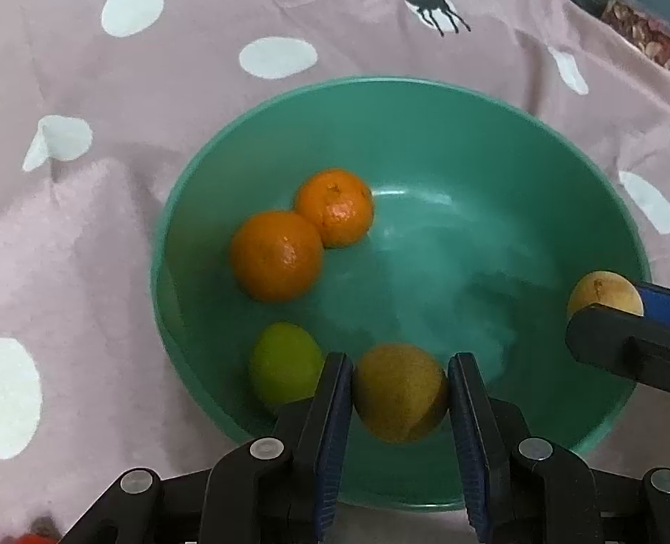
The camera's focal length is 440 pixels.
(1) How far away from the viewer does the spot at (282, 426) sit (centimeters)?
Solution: 9.5 cm
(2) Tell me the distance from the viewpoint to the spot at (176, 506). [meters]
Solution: 0.071 m
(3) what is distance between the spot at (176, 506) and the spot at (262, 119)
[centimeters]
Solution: 17.8 cm
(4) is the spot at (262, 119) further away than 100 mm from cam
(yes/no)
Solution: yes
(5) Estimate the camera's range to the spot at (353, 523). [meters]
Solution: 0.158 m
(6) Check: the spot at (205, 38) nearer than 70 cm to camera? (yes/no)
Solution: yes
